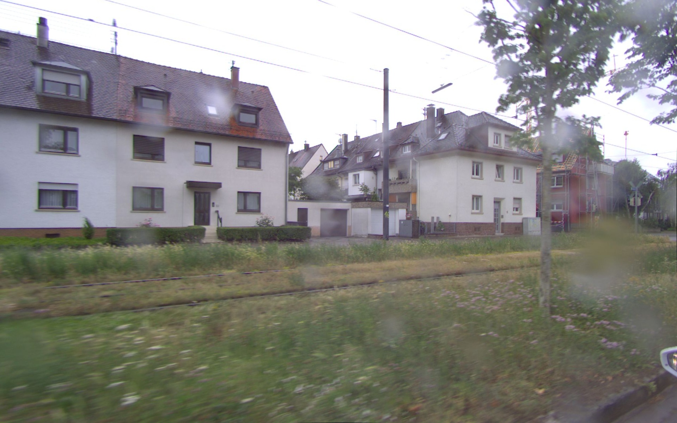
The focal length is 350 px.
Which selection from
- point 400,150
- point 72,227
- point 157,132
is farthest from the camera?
point 400,150

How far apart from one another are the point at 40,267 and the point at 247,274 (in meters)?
4.76

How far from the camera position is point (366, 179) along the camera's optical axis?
121ft

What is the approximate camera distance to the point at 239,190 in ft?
73.8

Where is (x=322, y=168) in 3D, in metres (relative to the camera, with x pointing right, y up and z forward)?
(-2.57, 5.92, 46.82)

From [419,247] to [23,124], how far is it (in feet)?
64.3

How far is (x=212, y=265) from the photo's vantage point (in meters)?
9.77

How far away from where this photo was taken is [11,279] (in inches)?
296

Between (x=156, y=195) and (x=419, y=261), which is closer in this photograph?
(x=419, y=261)

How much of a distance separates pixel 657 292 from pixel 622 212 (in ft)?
181

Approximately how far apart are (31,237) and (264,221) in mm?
10955

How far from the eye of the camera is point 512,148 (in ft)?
104

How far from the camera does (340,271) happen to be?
917 centimetres

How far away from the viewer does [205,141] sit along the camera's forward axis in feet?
83.1

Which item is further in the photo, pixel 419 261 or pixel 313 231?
pixel 313 231

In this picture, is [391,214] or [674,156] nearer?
[674,156]

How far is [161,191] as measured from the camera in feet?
65.7

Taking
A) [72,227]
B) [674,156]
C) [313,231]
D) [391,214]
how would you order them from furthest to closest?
[391,214]
[313,231]
[72,227]
[674,156]

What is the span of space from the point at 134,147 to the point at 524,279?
20.5 m

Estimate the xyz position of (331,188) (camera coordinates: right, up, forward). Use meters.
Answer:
(-0.84, 2.15, 30.92)

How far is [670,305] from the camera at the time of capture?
481 centimetres

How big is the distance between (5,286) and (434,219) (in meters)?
26.7

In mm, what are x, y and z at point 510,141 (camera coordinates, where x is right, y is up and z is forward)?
(15508, 6420, 31759)
